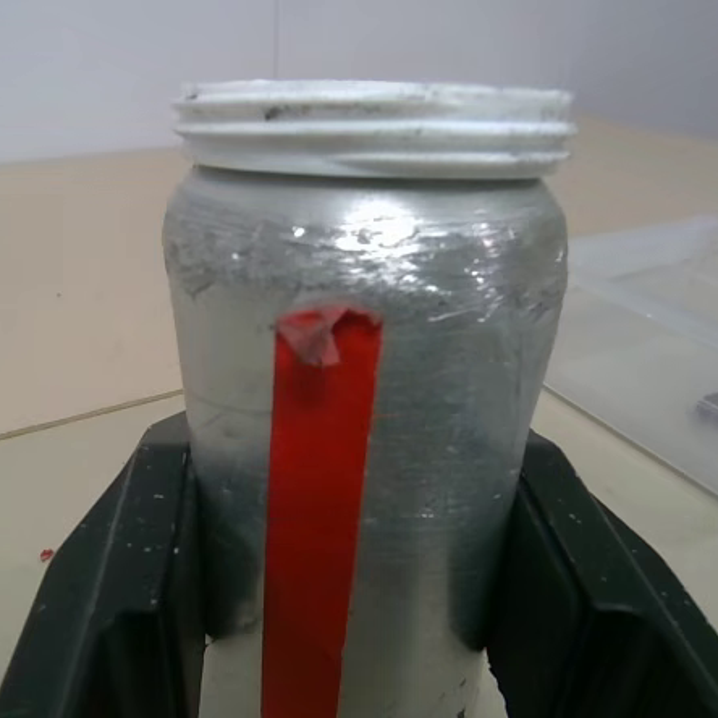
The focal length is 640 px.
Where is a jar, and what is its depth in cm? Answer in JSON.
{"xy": [359, 405], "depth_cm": 6.0}
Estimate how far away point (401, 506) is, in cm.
6.3
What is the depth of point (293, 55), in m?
0.602
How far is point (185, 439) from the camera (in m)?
0.079
